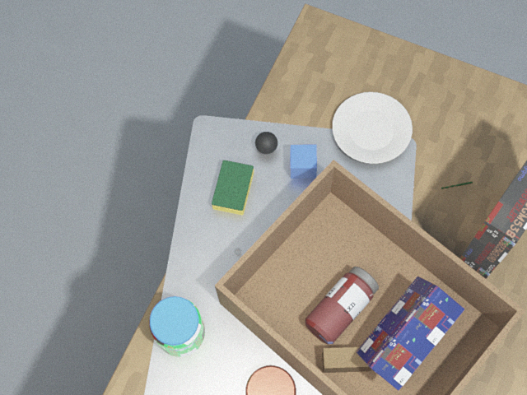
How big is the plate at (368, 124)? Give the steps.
True span ≈ 14.8 cm
Endpoints: (345, 100), (398, 154)
Span in pixels = √((398 - 345)² + (154 - 100)²) = 76 px
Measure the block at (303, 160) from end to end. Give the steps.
True span ≈ 6.2 cm
Endpoints: (303, 145), (303, 178)
Span in pixels = 178 - 145 = 33 px
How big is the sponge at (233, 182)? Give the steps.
True span ≈ 9.5 cm
Endpoints: (226, 211), (238, 162)
Span in pixels = √((238 - 226)² + (211 - 162)²) = 50 px
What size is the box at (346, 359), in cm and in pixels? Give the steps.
True span ≈ 6.4 cm
Endpoints: (323, 360), (361, 359)
Span in pixels = √((361 - 323)² + (360 - 359)²) = 38 px
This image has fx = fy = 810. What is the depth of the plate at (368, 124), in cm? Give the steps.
Distance from the camera = focal length × true span / span in pixels = 810 × 14.8 / 76 = 157.7 cm
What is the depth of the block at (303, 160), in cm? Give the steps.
Distance from the camera = focal length × true span / span in pixels = 810 × 6.2 / 33 = 152.2 cm
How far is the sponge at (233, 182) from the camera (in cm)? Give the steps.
Distance from the camera = focal length × true span / span in pixels = 810 × 9.5 / 50 = 153.9 cm
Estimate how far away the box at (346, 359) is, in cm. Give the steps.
Distance from the camera = focal length × true span / span in pixels = 810 × 6.4 / 38 = 136.4 cm
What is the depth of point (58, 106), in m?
2.55
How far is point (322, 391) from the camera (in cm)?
133.4
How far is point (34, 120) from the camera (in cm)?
253.4
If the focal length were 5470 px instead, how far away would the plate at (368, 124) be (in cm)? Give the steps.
Distance from the camera = focal length × true span / span in pixels = 5470 × 14.8 / 76 = 1065.2 cm
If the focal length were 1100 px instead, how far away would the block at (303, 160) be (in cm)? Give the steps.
Distance from the camera = focal length × true span / span in pixels = 1100 × 6.2 / 33 = 206.7 cm
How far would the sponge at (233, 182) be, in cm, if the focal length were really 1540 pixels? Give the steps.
Distance from the camera = focal length × true span / span in pixels = 1540 × 9.5 / 50 = 292.6 cm
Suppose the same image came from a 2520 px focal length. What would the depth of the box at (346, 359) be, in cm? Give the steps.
Distance from the camera = focal length × true span / span in pixels = 2520 × 6.4 / 38 = 424.4 cm
